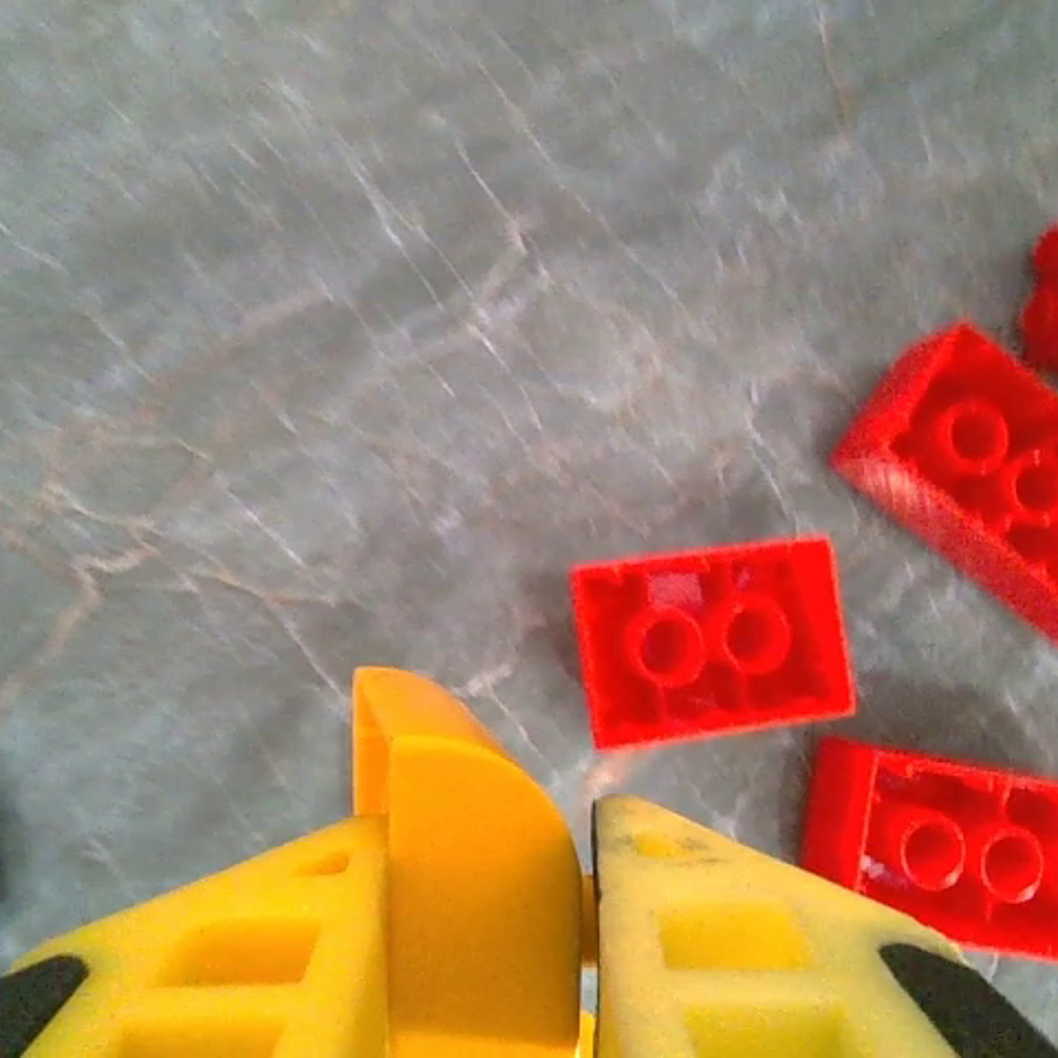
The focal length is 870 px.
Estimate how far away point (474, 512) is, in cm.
17.0
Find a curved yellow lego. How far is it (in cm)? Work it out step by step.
Pixel: (483, 860)
Edges: (389, 862), (576, 862)
Apparent size = 576 - 389 = 187 px
True size ≈ 1.8 cm
Depth = focal length × true size / apparent size = 870 × 1.8 / 187 = 8.4 cm
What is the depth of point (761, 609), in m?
0.155
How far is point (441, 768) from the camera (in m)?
0.080
